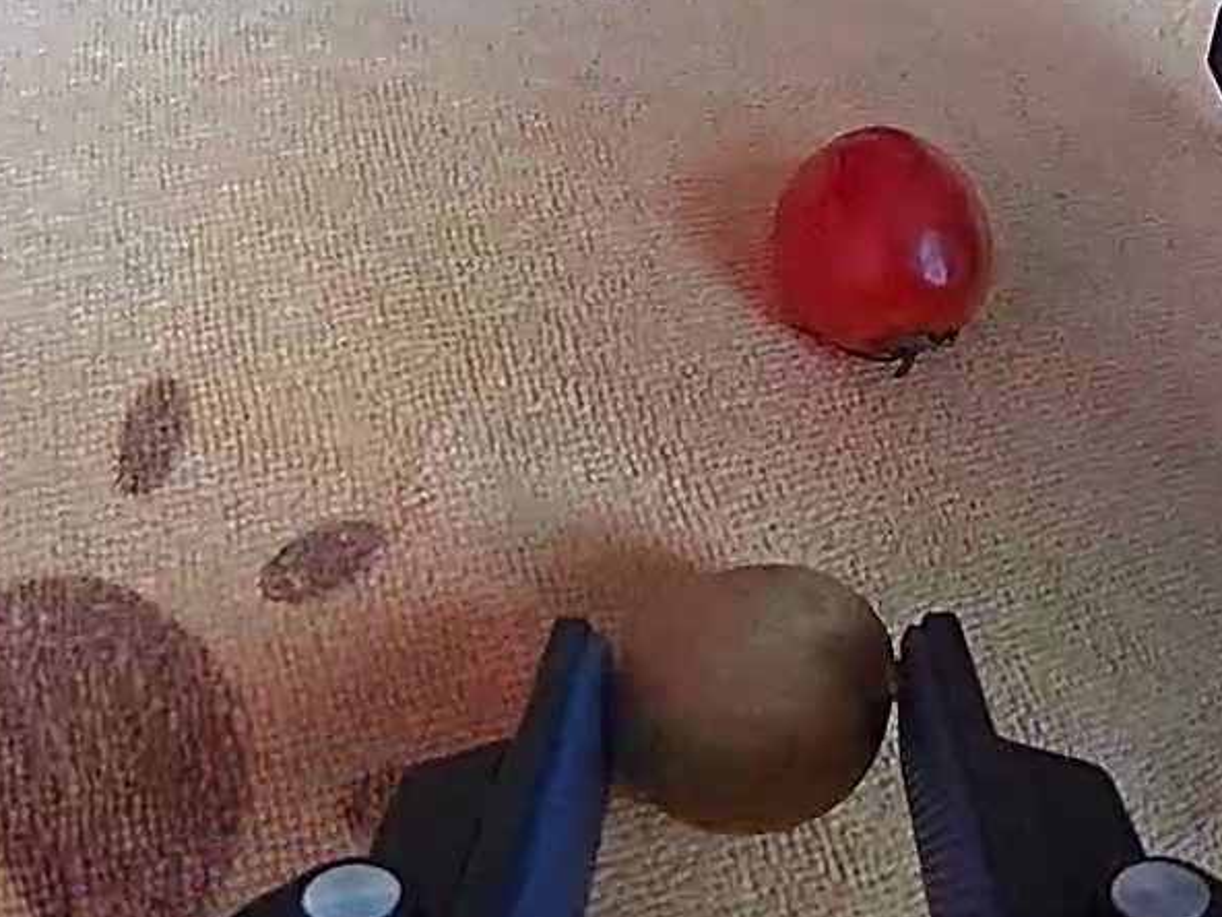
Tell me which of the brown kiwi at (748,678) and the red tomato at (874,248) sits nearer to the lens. The nearer one is the brown kiwi.
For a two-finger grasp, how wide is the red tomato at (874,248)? Probably around 2.8 centimeters.
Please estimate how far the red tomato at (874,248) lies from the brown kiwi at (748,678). Around 5.9 centimeters, point to point.
